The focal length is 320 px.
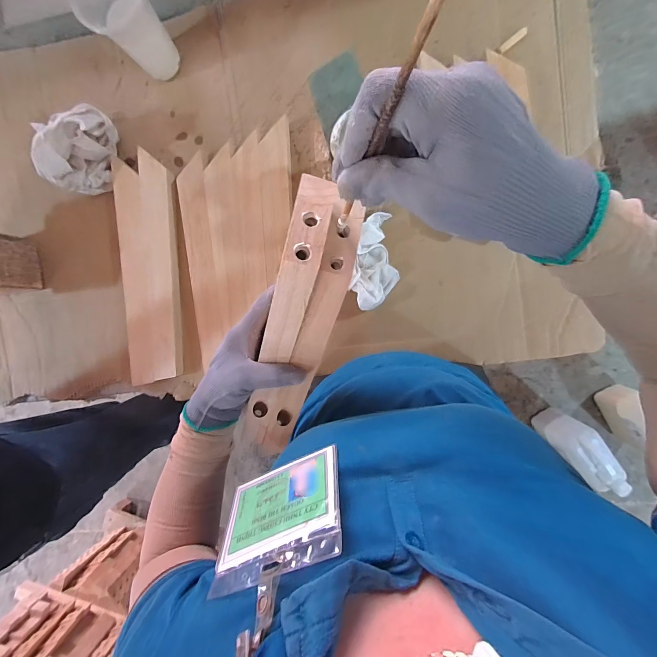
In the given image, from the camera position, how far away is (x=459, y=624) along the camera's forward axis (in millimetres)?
171

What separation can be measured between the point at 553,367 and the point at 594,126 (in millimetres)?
1007

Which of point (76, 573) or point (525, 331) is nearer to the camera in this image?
point (525, 331)

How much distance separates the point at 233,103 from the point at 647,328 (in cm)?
71.6

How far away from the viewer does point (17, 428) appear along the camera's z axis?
0.67 m

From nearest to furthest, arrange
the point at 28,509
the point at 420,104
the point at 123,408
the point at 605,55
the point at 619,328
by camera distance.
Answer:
1. the point at 420,104
2. the point at 619,328
3. the point at 28,509
4. the point at 123,408
5. the point at 605,55

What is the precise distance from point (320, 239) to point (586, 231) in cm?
16.1

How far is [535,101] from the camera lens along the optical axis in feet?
1.87

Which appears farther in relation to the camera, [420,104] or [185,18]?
[185,18]

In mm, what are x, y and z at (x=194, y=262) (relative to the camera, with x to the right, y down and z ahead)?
(-258, -127, 618)

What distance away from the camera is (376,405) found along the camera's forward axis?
13.71 inches

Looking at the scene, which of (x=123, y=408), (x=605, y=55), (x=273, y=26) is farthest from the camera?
(x=605, y=55)

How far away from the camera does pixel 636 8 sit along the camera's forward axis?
120.9 centimetres

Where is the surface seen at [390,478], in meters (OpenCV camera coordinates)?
(0.046, 0.111, 0.237)

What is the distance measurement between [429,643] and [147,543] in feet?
1.04

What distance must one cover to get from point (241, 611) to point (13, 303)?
820 millimetres

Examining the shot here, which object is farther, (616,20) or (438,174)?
(616,20)

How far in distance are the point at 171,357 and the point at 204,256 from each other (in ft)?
0.68

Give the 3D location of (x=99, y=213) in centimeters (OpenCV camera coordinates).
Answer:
(-45.9, -23.0, 64.3)

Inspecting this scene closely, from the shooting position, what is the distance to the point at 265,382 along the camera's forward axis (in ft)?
0.98

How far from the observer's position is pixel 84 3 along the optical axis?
0.49 meters

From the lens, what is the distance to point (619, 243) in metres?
0.16

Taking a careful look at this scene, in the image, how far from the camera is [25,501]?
54.0 cm
